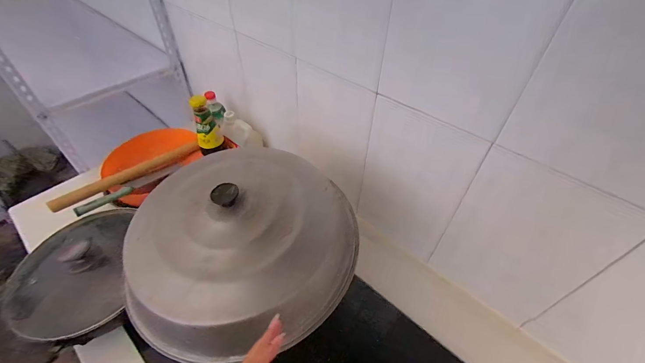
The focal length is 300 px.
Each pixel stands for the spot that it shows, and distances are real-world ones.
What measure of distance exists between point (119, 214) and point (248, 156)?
418 millimetres

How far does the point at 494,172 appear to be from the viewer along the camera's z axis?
0.45 meters

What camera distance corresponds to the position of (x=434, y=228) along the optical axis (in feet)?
1.89

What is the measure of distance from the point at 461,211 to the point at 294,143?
0.42m

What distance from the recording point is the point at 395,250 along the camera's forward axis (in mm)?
614

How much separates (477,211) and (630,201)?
187 millimetres

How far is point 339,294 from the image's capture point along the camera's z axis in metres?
0.44

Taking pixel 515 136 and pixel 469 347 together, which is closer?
pixel 515 136

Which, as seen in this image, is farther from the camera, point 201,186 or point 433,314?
point 433,314

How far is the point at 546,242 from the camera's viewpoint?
17.96 inches

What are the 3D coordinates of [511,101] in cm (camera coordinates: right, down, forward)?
(24.1, -10.1, 38.1)

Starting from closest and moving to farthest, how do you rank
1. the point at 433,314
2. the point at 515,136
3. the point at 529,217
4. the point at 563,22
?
the point at 563,22
the point at 515,136
the point at 529,217
the point at 433,314

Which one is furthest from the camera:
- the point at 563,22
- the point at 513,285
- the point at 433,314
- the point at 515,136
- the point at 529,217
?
the point at 433,314

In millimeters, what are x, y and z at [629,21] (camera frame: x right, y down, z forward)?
(290, -150, 281)

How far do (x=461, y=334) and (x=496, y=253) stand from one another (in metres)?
0.19

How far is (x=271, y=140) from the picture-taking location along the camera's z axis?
0.85 meters

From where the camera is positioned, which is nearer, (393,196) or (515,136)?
(515,136)

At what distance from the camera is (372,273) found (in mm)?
608

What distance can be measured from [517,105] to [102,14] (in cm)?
144.5

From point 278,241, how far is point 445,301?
0.39 m

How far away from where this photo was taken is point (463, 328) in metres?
0.59

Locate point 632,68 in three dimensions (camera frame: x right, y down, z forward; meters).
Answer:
(0.307, -0.112, 0.295)

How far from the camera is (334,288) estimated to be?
1.411ft
